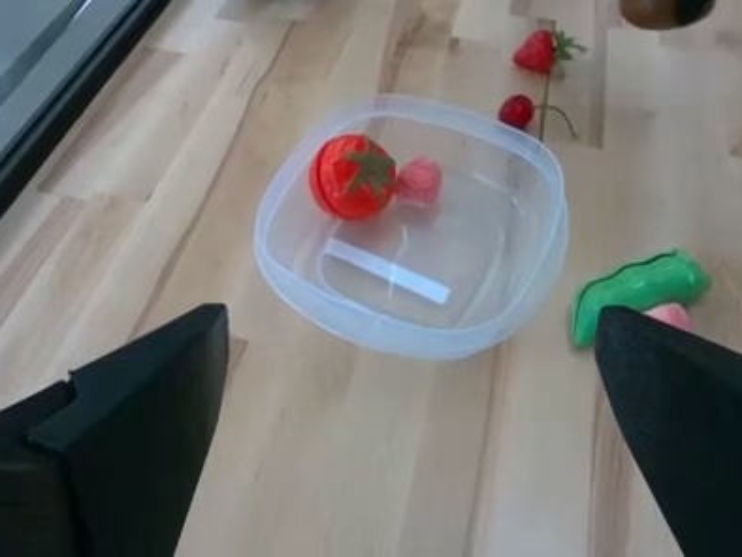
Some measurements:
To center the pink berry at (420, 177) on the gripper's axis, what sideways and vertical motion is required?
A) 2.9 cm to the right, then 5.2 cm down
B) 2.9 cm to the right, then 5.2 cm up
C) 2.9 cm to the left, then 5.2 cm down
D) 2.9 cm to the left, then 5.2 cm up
A)
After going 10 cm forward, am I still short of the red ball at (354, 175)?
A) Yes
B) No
A)
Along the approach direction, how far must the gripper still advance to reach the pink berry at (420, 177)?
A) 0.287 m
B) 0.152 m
A)
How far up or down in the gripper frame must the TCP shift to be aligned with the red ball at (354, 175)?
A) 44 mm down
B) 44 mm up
A)
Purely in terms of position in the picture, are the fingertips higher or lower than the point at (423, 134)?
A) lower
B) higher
A)
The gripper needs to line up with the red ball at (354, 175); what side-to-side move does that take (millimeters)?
14 mm to the left
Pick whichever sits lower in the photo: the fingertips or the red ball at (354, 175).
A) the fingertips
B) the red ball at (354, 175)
A)
